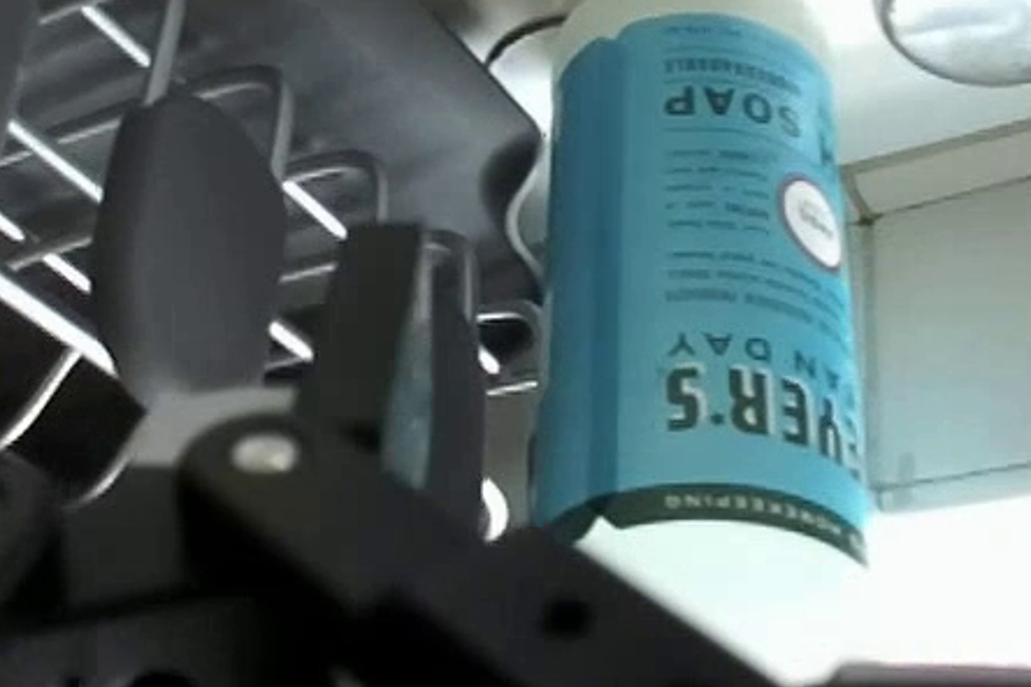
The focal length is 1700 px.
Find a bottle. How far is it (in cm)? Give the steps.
Position in the image: (702, 381)
Opposite edges: (546, 311), (853, 322)
Size in the image = sqrt((853 - 546)^2 + (322 - 311)^2) = 307 px
Real size: about 5.7 cm
Distance = focal length * real size / size in the image = 1700 * 5.7 / 307 = 31.6 cm
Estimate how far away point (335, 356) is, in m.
0.13
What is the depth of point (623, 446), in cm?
29.2
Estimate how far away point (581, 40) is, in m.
0.36
